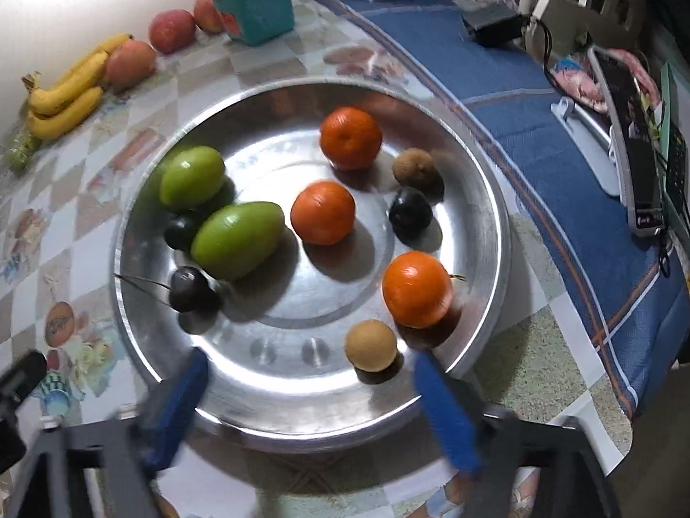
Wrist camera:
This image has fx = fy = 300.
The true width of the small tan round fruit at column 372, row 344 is 0.025m.
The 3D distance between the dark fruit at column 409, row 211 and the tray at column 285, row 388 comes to 0.116m.
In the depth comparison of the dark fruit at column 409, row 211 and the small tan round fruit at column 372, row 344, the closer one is the small tan round fruit.
